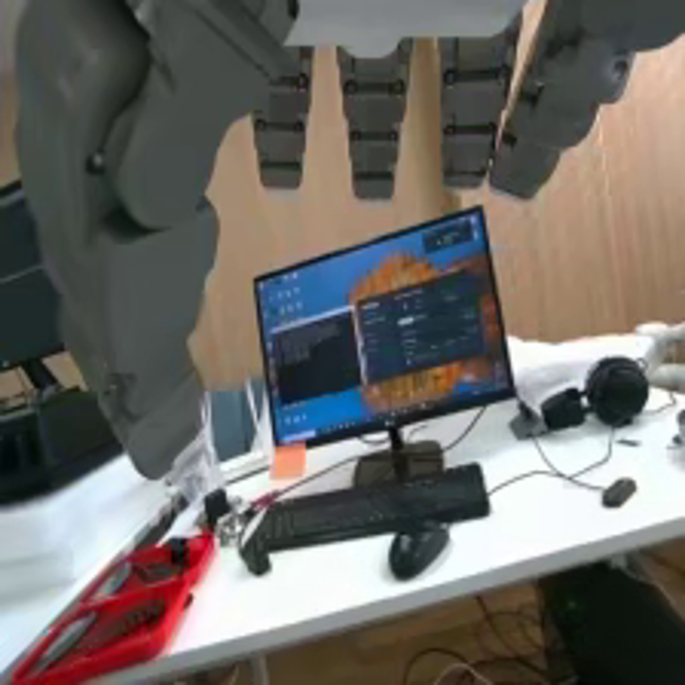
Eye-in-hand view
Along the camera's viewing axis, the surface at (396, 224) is 265 cm out.
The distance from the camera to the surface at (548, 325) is 240 cm.
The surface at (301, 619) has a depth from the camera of 56 cm.
